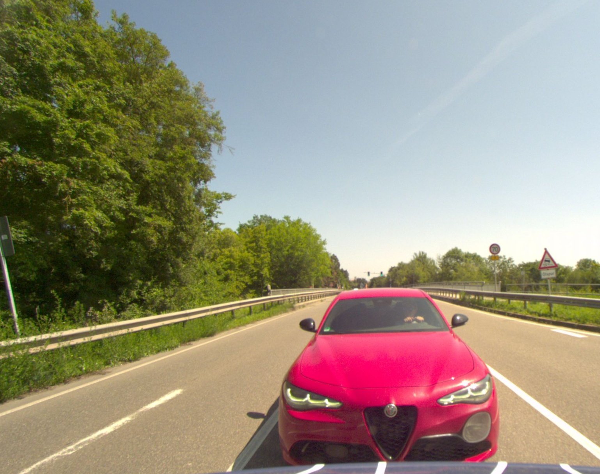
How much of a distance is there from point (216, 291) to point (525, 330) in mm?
13921

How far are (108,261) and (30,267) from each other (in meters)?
2.54

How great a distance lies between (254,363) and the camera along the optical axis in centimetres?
779

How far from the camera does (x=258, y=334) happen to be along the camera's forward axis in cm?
1246

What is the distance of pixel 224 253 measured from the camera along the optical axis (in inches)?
2332

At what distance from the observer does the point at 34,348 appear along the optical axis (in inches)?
241

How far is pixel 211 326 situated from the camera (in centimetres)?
1198

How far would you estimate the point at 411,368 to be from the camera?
277 cm

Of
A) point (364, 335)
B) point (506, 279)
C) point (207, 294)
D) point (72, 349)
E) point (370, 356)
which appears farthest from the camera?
point (506, 279)

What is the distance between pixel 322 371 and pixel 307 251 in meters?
60.8

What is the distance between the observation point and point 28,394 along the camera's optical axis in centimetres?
614

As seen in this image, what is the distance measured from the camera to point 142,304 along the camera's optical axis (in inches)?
627

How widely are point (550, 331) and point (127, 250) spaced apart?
1441 cm

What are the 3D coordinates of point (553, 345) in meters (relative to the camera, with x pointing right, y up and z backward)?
(6.04, -2.53, -7.14)

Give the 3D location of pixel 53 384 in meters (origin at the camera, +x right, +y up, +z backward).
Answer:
(-3.81, -2.41, -6.53)

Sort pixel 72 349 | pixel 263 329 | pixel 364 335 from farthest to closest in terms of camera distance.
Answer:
pixel 263 329 > pixel 72 349 > pixel 364 335

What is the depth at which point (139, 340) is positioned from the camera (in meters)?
9.33

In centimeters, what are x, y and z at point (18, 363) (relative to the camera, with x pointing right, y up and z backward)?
(-381, -183, -587)

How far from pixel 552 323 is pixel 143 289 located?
1482 centimetres

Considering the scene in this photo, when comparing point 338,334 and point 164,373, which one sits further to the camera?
point 164,373

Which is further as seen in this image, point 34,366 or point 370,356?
point 34,366

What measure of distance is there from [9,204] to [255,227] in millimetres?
67634

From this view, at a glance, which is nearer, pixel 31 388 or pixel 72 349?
pixel 31 388
